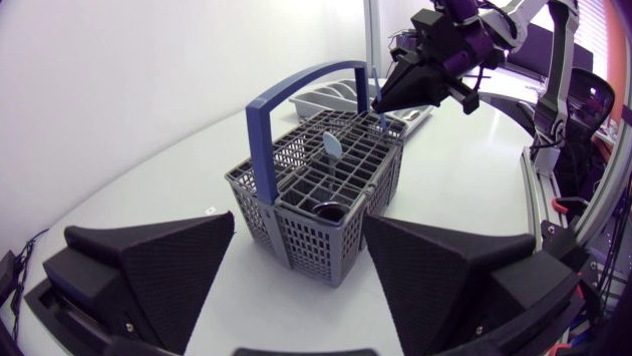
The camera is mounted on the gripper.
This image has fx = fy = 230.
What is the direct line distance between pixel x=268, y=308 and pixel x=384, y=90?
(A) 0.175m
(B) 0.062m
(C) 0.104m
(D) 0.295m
(D) 0.295m
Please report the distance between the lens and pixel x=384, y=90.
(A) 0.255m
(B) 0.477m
(A) 0.255m
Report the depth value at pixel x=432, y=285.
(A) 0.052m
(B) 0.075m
(A) 0.052m
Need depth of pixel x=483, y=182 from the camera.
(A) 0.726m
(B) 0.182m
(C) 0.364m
(C) 0.364m
